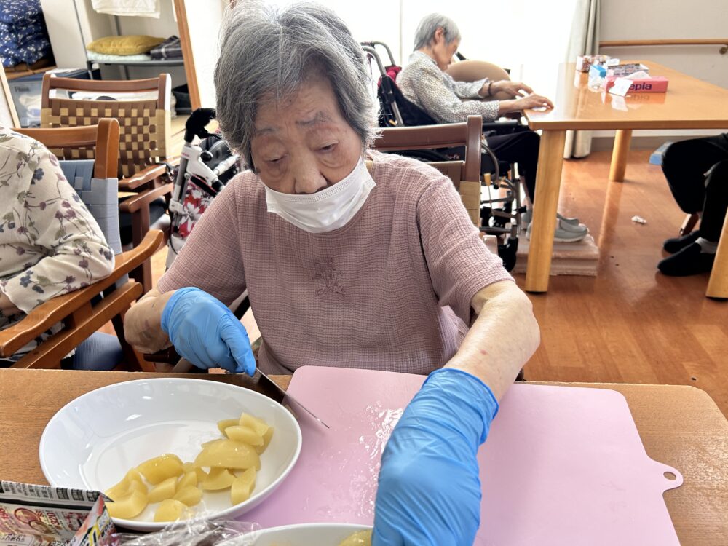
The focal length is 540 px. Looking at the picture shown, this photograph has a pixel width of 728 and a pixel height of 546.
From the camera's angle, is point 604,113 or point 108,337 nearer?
point 108,337

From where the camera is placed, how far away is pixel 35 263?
54.8 inches

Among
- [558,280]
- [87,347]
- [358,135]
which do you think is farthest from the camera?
[558,280]

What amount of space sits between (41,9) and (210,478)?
4506mm

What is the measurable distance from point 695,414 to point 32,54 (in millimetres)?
4731

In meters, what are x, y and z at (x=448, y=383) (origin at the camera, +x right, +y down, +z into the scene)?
(0.10, 0.13, 0.64)

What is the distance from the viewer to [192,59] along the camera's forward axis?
3.80 meters

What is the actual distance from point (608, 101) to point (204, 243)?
2.24 meters

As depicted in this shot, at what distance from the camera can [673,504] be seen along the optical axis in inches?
23.5

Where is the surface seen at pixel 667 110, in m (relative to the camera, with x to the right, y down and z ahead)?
(1.29, -0.69, 2.31)

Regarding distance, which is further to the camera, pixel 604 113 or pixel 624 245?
pixel 624 245

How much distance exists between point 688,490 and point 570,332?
1731mm

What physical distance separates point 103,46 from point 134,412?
13.0 ft

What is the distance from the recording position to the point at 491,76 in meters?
3.52

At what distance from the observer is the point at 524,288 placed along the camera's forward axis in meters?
2.60

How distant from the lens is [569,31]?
4.22 meters

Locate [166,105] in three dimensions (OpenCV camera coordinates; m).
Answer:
(-0.90, -0.76, 2.46)

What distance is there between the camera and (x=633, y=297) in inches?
99.3

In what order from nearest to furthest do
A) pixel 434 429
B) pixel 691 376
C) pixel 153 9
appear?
pixel 434 429 → pixel 691 376 → pixel 153 9

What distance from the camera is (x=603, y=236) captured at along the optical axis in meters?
3.16

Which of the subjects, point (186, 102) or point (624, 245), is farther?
point (186, 102)

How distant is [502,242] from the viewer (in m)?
2.88

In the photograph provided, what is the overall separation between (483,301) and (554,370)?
1319 mm
